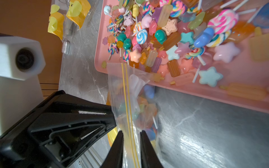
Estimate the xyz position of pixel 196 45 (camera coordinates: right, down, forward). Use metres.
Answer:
(0.086, -0.045, 0.124)

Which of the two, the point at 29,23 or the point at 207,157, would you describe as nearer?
the point at 207,157

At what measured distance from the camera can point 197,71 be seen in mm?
132

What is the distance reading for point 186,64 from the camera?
0.482 ft

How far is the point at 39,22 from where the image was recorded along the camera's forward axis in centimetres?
49.2

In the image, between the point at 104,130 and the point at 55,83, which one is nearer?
the point at 104,130

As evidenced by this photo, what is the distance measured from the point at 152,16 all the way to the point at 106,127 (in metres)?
0.178

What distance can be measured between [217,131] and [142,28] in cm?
19.4

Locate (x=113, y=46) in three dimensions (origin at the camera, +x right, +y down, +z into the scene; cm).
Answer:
(-4.5, -8.4, 23.8)

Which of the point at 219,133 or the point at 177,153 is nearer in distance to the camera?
the point at 219,133

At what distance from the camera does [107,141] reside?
262 millimetres

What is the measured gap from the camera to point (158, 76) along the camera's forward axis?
17.5cm

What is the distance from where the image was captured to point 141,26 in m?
0.185

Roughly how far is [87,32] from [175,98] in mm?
390

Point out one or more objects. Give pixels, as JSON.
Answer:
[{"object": "ziploc bag", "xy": [130, 101]}]

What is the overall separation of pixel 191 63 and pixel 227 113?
75mm

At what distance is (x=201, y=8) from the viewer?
0.391 feet

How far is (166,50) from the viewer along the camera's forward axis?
0.516 feet
